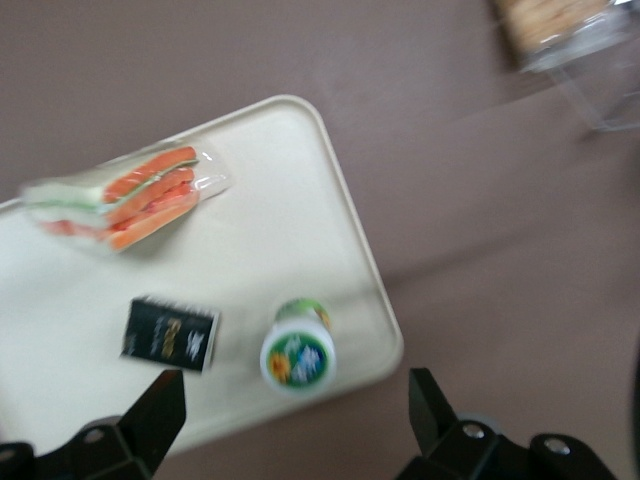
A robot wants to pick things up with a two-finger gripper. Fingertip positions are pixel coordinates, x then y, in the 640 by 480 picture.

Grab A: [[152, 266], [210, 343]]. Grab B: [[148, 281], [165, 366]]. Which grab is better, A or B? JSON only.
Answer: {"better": "B", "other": "finger_hits_object"}

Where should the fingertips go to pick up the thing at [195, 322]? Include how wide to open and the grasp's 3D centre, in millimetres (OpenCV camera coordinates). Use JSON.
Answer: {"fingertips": [[168, 367], [185, 290]], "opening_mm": 75, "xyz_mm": [-134, 81, 349]}

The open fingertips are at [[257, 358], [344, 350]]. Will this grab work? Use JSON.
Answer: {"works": true}

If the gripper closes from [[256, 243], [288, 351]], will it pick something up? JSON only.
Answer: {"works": false, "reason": "finger_hits_object"}

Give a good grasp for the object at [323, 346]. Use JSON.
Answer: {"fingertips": [[252, 340], [348, 352]]}

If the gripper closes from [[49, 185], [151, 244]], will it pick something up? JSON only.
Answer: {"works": false, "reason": "slips"}

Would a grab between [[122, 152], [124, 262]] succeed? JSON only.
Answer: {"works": true}

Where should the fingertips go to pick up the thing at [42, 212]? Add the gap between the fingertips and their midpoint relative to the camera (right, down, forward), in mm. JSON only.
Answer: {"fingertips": [[101, 256], [108, 158]], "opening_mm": 70, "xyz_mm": [-156, -23, 272]}

